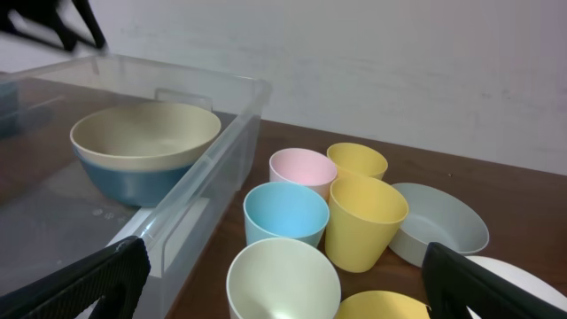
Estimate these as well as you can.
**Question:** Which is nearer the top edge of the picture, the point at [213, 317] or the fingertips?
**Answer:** The fingertips

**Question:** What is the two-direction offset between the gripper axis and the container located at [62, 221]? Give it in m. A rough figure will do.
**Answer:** 0.24 to the left, then 0.12 down

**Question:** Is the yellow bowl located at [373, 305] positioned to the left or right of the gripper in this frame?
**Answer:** right

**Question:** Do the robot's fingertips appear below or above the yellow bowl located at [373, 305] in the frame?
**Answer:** Above

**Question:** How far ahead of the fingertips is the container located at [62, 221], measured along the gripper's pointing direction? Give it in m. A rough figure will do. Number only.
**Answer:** 0.18

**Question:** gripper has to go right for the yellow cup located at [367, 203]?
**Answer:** Yes

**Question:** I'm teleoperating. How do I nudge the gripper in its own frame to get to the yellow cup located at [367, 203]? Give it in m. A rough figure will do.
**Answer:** 0.10 to the right, then 0.11 down, then 0.20 forward

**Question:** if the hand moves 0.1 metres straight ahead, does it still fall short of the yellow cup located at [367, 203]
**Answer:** Yes

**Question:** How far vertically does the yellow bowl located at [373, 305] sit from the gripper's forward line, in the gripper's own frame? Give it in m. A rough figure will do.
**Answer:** 0.13 down

